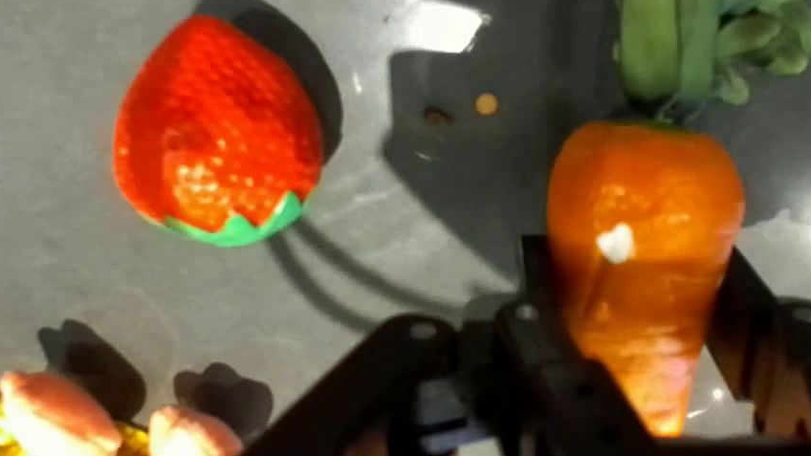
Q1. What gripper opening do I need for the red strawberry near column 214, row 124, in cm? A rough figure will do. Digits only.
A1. 4

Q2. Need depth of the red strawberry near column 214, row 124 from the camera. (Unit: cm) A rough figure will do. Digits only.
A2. 14

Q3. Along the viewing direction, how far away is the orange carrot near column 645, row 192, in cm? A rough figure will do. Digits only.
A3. 13

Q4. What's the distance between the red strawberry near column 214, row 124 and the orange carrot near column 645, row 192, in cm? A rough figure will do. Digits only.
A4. 9

